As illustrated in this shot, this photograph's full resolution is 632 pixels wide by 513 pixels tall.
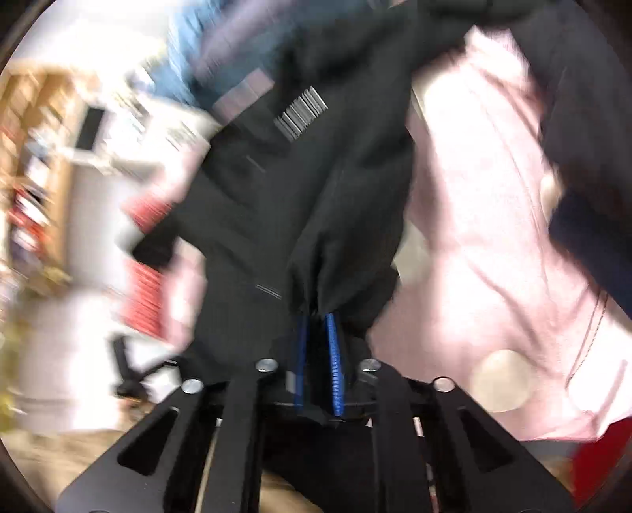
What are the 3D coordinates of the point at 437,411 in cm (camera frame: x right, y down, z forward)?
(3.7, 4.8, 5.6)

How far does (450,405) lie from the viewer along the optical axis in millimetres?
54

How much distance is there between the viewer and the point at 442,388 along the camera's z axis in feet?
0.205

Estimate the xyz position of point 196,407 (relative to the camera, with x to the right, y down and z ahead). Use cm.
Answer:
(-3.7, 4.7, 5.7)

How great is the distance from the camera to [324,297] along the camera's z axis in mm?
115

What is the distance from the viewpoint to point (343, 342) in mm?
91

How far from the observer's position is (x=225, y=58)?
77.3 centimetres

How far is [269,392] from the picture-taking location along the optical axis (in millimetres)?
69

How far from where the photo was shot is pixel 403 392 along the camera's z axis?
0.062 m

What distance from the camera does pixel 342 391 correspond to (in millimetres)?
69

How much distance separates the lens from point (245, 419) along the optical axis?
2.14 inches

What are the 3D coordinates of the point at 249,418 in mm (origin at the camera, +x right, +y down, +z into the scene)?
(-18, 46, 55)
